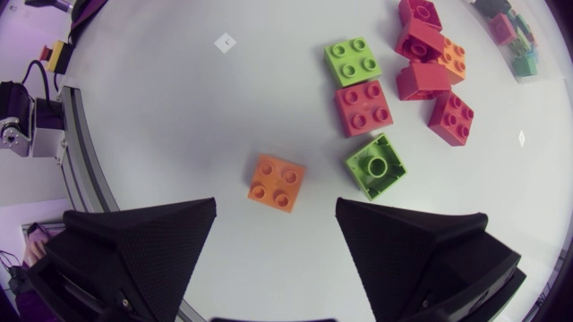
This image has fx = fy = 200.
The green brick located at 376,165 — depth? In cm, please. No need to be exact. roughly 12 cm
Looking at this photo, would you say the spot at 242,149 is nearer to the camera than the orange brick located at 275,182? no
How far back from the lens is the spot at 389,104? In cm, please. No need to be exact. roughly 14 cm
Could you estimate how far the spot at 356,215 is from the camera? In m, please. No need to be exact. roughly 0.08 m
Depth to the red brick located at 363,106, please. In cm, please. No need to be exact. roughly 12 cm
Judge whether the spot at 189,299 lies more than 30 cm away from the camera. no
